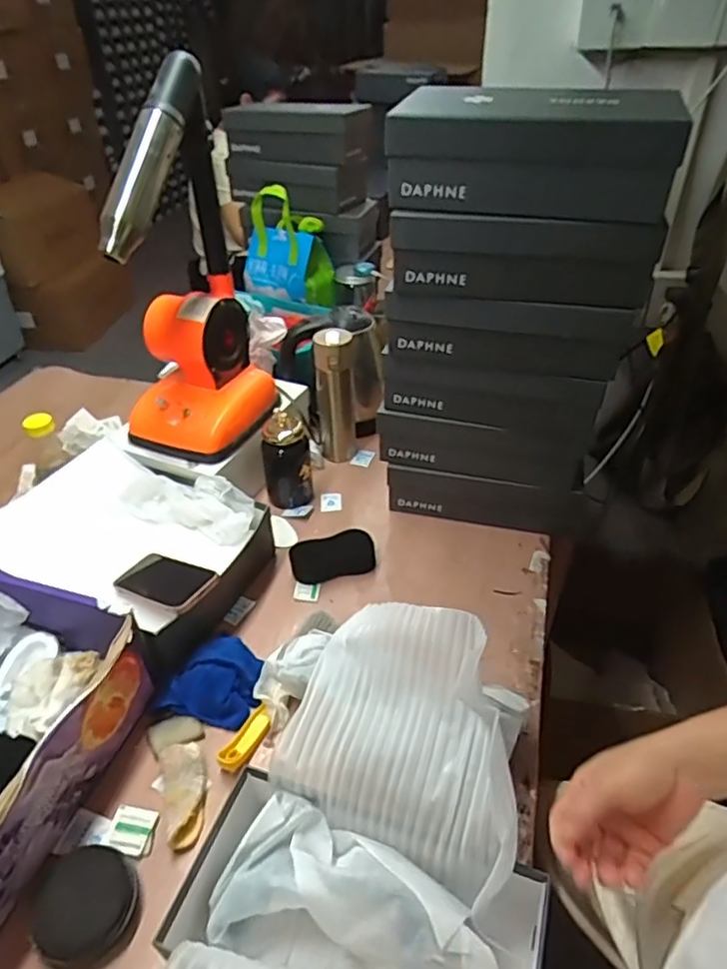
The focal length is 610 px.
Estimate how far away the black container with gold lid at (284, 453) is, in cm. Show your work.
Opposite edges: (281, 409), (290, 510)
True span ≈ 16.6 cm
Apparent span = √((290 − 281)² + (510 − 409)²) = 101 px
Distance from the camera = focal length × true span ÷ apparent span = 610 × 16.6 ÷ 101 = 100.3 cm
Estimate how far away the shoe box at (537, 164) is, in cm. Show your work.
Opposite edges: (384, 150), (684, 156)
True span ≈ 34.1 cm
Apparent span = √((684 − 384)² + (156 − 150)²) = 300 px
Distance from the camera = focal length × true span ÷ apparent span = 610 × 34.1 ÷ 300 = 69.3 cm
